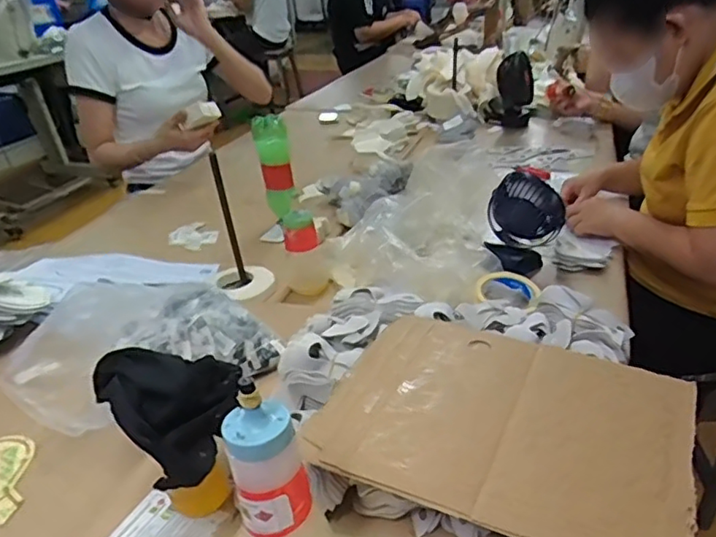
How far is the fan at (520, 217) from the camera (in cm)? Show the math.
Endpoints: (524, 170), (524, 276)
Physical span ≈ 17.1 cm
Apparent span = 276 - 170 = 106 px
Focal length ≈ 580 px
Depth = focal length × physical span / apparent span = 580 × 17.1 / 106 = 93.6 cm
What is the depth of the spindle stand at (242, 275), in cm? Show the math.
Endpoints: (209, 153), (271, 287)
Physical span ≈ 22.6 cm
Apparent span = √((271 - 209)² + (287 - 153)²) = 148 px
Depth = focal length × physical span / apparent span = 580 × 22.6 / 148 = 88.6 cm
